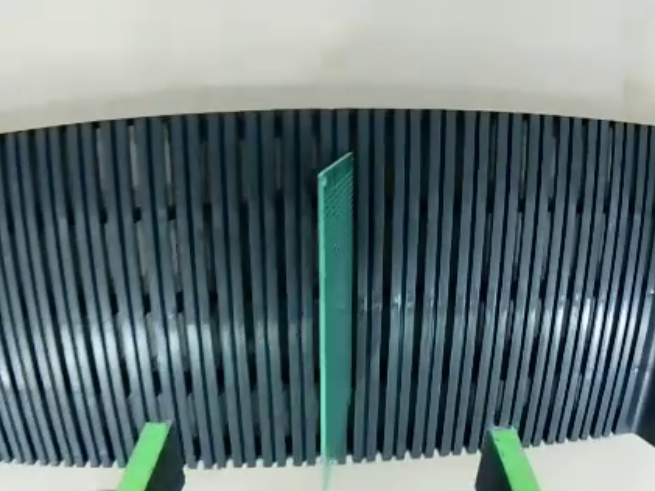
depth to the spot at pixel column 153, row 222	23.8 cm
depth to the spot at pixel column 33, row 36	23.0 cm
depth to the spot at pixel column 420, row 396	27.0 cm
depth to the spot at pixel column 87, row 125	22.5 cm
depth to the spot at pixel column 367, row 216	24.5 cm
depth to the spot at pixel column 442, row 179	24.5 cm
